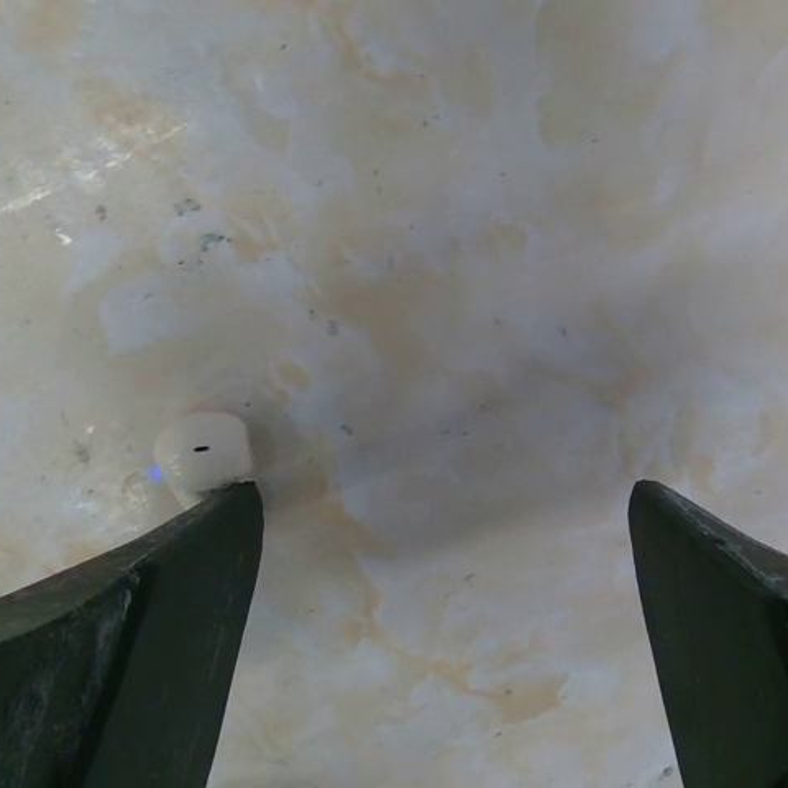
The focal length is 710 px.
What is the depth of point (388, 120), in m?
0.133
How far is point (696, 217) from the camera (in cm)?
15.2
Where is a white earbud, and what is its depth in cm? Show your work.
Location: (204, 458)
Edge pixels: (163, 473), (246, 429)
Apparent size = sqrt((246 - 163)^2 + (473 - 429)^2) = 94 px
Actual size: about 1.9 cm
Depth = focal length * actual size / apparent size = 710 * 1.9 / 94 = 14.4 cm
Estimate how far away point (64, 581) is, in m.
0.091
